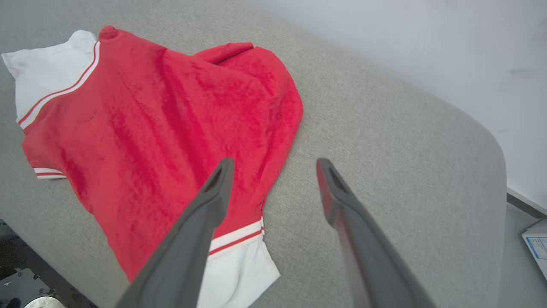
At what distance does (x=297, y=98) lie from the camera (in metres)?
0.273

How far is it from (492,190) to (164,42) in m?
0.572

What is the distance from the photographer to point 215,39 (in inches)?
13.62

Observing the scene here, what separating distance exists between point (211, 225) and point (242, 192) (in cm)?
16.7

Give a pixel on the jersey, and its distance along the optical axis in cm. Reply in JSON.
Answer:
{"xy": [162, 128], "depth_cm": 26.0}

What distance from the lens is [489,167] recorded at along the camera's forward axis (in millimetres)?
328

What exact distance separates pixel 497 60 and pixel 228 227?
0.625m

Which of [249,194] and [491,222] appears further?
[491,222]

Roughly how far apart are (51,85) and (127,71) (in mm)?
127

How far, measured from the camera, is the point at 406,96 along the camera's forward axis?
36.0 cm

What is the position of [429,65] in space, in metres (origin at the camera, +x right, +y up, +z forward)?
(0.385, 0.210, 0.496)

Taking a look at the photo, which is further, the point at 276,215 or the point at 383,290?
the point at 276,215

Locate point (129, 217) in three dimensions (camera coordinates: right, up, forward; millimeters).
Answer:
(-157, -72, 224)

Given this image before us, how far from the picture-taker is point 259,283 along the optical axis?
0.737ft

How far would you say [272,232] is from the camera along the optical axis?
0.244 meters

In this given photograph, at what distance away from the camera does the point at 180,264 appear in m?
0.060

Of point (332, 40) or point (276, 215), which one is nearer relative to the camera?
point (276, 215)

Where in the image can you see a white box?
(536, 246)

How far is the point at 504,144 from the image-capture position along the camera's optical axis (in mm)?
542
